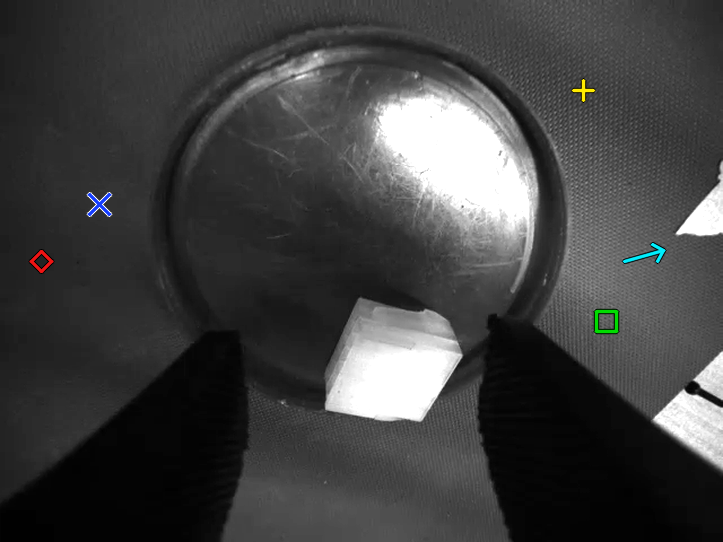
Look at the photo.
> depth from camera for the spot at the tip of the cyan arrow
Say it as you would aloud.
One hundred fifty-five millimetres
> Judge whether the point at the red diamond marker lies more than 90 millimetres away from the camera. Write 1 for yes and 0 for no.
1
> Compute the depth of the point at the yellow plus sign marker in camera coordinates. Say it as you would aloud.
One hundred thirty-nine millimetres
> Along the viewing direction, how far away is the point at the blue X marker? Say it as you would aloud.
One hundred forty-seven millimetres
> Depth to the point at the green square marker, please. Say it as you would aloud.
One hundred sixty-two millimetres
